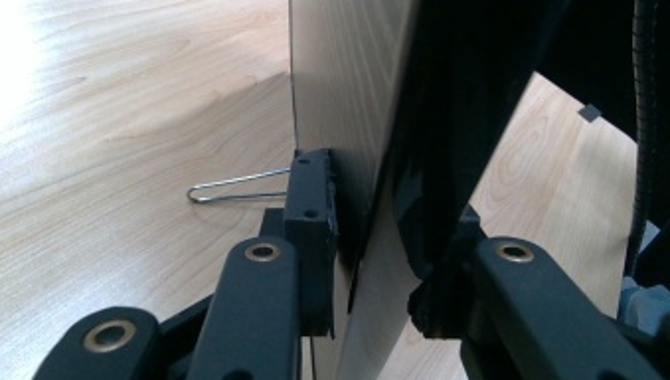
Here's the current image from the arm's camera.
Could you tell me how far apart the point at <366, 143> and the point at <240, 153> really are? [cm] around 24.7 cm
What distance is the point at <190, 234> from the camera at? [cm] around 25.4 cm
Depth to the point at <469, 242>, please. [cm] around 8.6 cm
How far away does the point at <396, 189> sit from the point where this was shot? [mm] around 64 mm
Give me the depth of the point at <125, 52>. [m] around 0.325 m
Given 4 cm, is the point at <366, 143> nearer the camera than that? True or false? false
